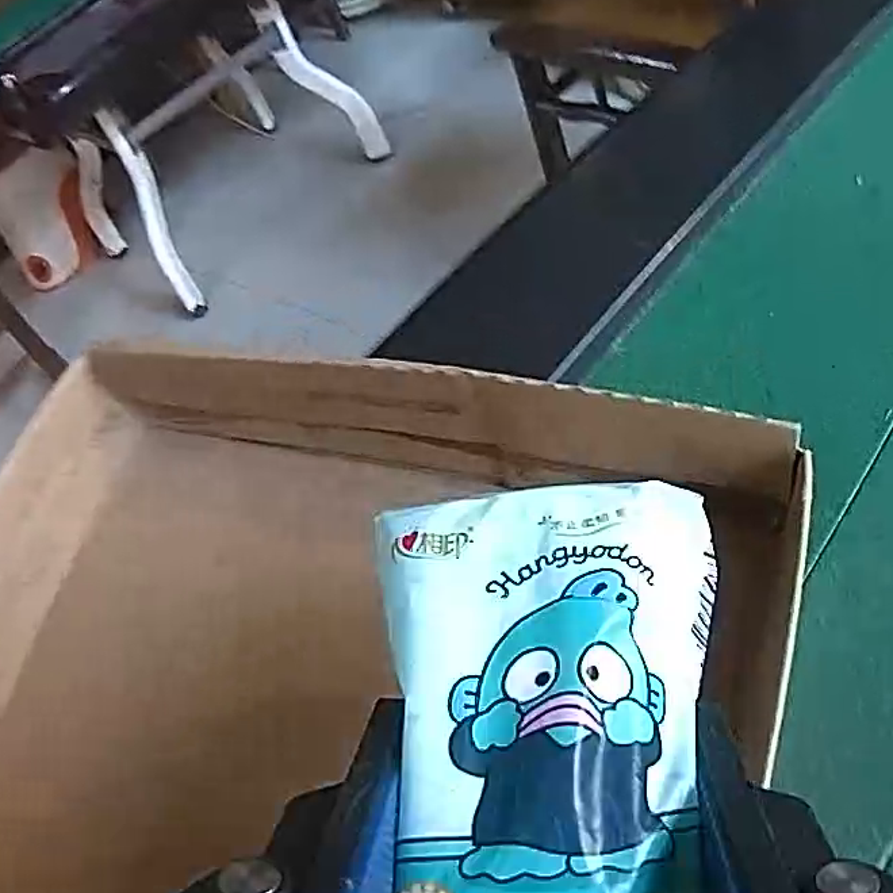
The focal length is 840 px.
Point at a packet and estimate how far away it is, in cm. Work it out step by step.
Location: (552, 619)
Edge pixels: (402, 744), (694, 736)
Span in the image = √((694 - 402)² + (744 - 736)²) = 292 px
Actual span ≈ 3.7 cm
Depth = focal length × actual span / span in the image = 840 × 3.7 / 292 = 10.6 cm
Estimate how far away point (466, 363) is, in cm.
25.9
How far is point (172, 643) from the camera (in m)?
0.214
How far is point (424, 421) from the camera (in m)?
0.208
